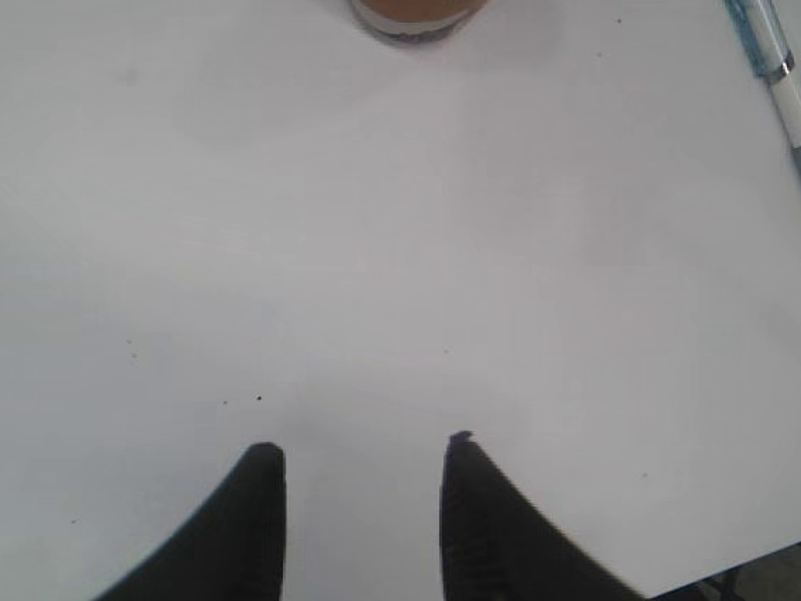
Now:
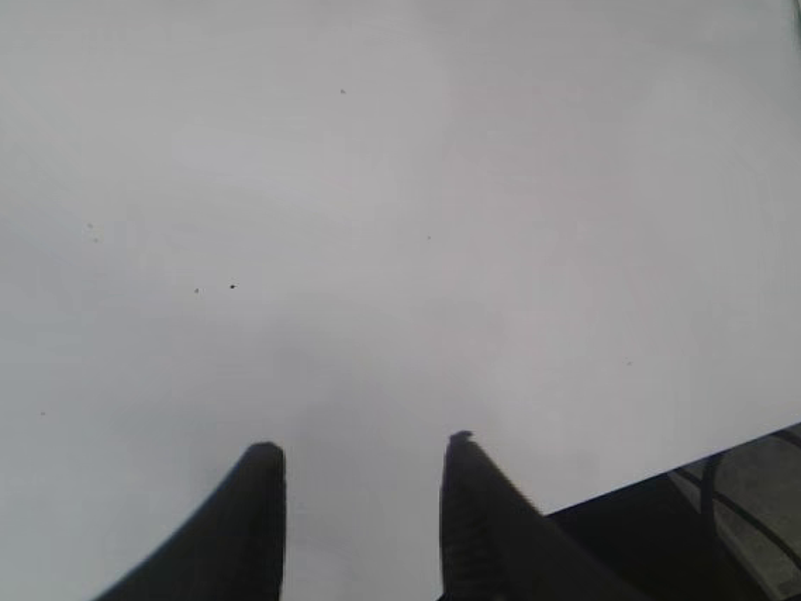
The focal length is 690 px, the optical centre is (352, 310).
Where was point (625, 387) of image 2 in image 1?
[642, 499]
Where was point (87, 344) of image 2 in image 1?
[119, 454]
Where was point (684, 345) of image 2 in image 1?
[699, 457]
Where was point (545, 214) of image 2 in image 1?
[557, 329]
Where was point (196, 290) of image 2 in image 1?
[224, 402]
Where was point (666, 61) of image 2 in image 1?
[666, 188]
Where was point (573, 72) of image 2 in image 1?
[579, 199]
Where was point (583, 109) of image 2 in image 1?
[590, 232]
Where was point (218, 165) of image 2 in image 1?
[249, 285]
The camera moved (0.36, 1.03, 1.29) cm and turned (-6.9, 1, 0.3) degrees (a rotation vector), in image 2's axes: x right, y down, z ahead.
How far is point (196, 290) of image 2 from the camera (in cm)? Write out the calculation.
In image 1: (224, 402)
Lens distortion: small
Without the rotation = (224, 402) rotated by (6.9, -1, -0.3) degrees = (213, 319)
Parallax in y = 319 - 290 = 29 px
Pixels from centre = 319 - 310 = 9 px
Depth = (focal length × move down - pixels from centre × move ahead) / parallax = (690 × 1.03 - 9 × 1.29) / 29 = (710.7 - 11.61) / 29 = 699.09 / 29 = 24.1 cm
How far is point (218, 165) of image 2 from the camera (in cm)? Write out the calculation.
In image 1: (249, 285)
Lens distortion: small
Without the rotation = (249, 285) rotated by (6.9, -1, -0.3) degrees = (235, 201)
Parallax in y = 201 - 165 = 36 px
Pixels from centre = 201 - 310 = -109 px
Depth = (focal length × move down - pixels from centre × move ahead) / parallax = (690 × 1.03 - (-109) × 1.29) / 36 = (710.7 - (-140.61)) / 36 = 851.31 / 36 = 23.6 cm
